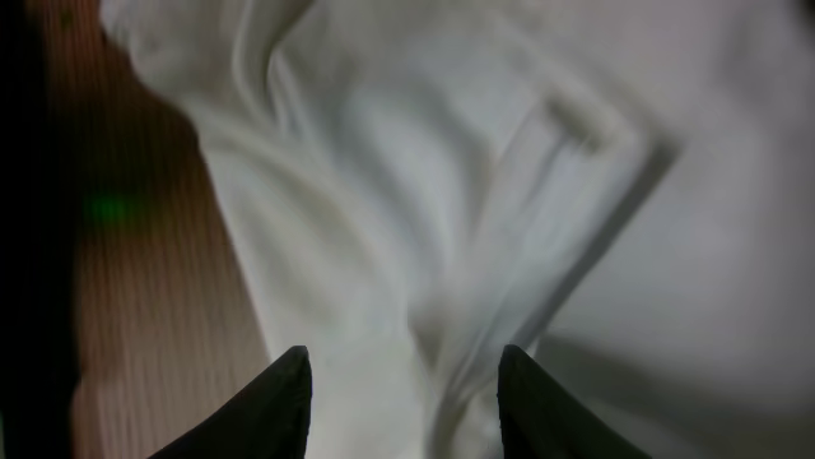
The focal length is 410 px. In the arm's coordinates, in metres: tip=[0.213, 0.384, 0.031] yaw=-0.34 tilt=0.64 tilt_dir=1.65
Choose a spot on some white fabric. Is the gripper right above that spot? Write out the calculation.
White fabric: pixel (366, 103)
Spot straight below the gripper: (434, 359)
Error right in the picture ≈ -0.021 m
Error up in the picture ≈ 0.081 m
Picture right, in the arm's axes = (cos(yaw), sin(yaw)) = (cos(-0.34), sin(-0.34)) = (0.943, -0.333)
Picture up, in the arm's axes = (-sin(yaw), cos(yaw)) = (0.333, 0.943)
Move = error right · picture right + error up · picture up = -0.021 · (0.943, -0.333) + 0.081 · (0.333, 0.943) = (0.007, 0.083) m
Goal = tip + move = (0.213, 0.384) + (0.007, 0.083) = (0.220, 0.467) m
Distance to move = √(0.007² + 0.083²) = 0.083 m
Lined up (within 0.02 m)? 0.083 ≥ 0.02, so no
